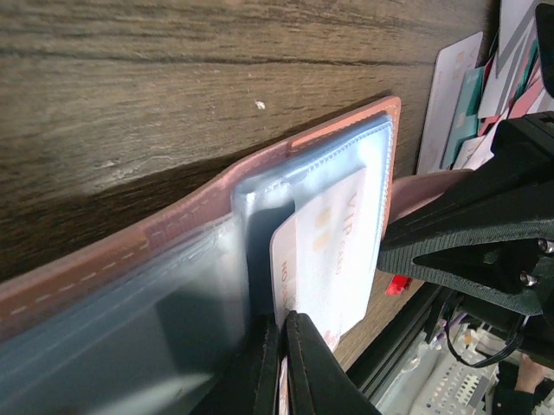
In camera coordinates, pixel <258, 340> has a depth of 7.4 centimetres.
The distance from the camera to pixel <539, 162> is 13.7 centimetres.
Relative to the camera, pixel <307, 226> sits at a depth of 9.2 centimetres.
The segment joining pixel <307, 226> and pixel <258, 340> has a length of 3.2 centimetres.
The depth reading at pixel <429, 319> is 36.9 centimetres.
